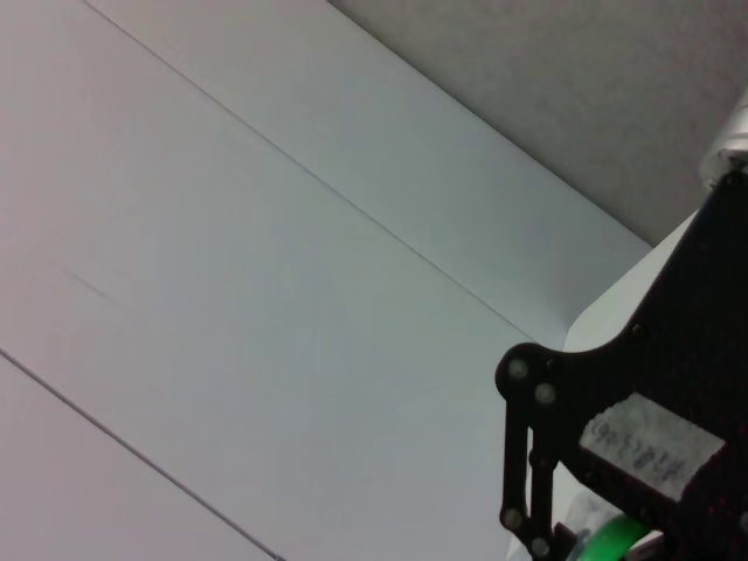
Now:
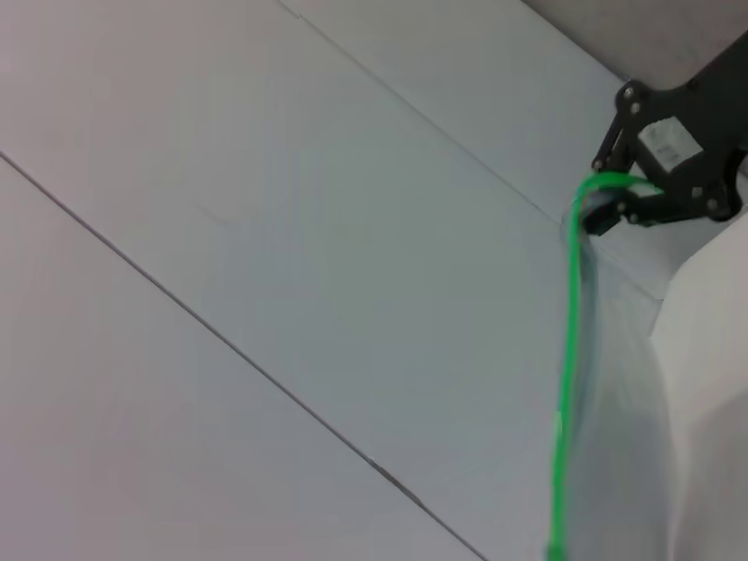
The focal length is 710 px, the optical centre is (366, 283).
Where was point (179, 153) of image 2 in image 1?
[47, 224]
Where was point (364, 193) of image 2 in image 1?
[254, 259]
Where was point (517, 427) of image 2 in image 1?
[423, 497]
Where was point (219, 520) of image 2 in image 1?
out of view
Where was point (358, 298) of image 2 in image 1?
[251, 371]
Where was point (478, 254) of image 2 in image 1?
[376, 317]
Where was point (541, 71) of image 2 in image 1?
[430, 132]
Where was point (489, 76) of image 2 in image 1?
[379, 137]
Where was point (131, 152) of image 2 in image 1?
out of view
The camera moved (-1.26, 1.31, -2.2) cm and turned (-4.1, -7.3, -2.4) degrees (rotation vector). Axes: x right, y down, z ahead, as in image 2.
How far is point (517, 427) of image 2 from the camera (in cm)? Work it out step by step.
In image 1: (423, 497)
Lens distortion: small
Corrected for the turn = (423, 497) rotated by (4.1, 7.3, 2.4) degrees = (505, 450)
Disparity in y = 450 - 427 = 23 px
Pixels from centre = 450 - 283 = 167 px
Depth = (focal length * move down - pixels from centre * move ahead) / disparity = (710 * 1.31 - 167 * (-2.2)) / 23 = (930.1 - (-367.4)) / 23 = 1297.5 / 23 = 56.4 cm
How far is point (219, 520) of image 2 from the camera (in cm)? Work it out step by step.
In image 1: out of view, so can't triangulate
Depth: about 44.5 cm
